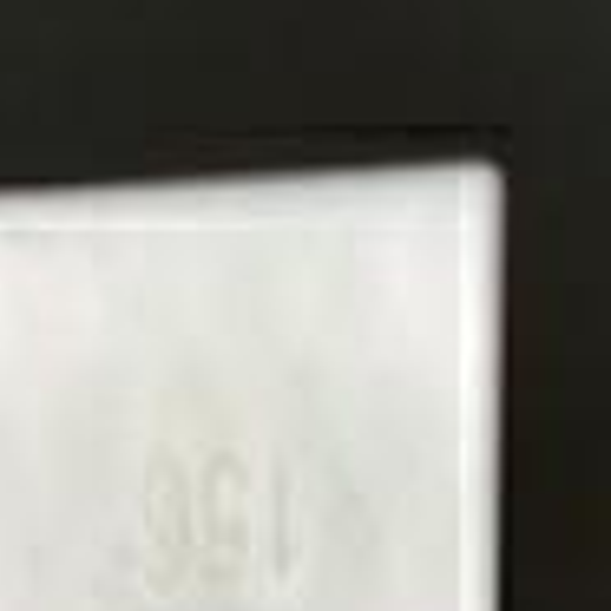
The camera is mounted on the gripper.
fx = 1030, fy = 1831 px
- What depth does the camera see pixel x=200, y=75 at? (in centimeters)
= 9.7
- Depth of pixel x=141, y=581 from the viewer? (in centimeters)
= 6.9
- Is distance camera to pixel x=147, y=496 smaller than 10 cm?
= Yes.
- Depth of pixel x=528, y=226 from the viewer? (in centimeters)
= 10.8
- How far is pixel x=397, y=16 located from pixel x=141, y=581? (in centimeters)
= 4.6
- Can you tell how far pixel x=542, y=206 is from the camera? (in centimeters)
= 10.8
